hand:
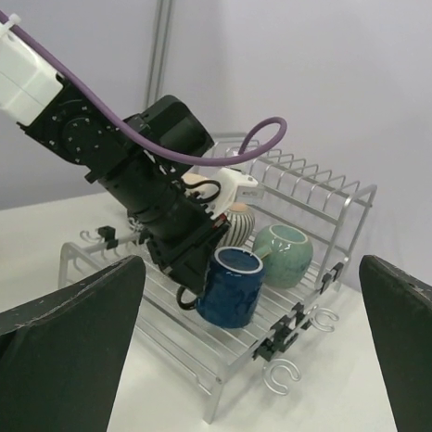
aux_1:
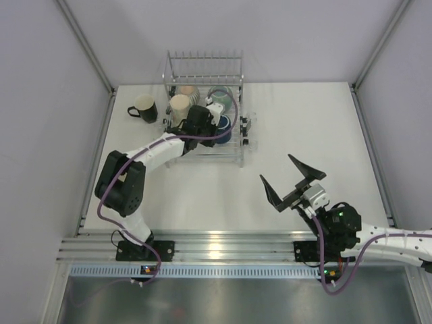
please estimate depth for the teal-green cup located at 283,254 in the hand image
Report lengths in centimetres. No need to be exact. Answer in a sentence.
The depth of the teal-green cup located at 283,254 in the hand image is 60 cm.

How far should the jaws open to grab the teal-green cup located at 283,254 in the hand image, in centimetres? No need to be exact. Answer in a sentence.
From the image, the width of the teal-green cup located at 283,254 in the hand image is estimated at 11 cm.

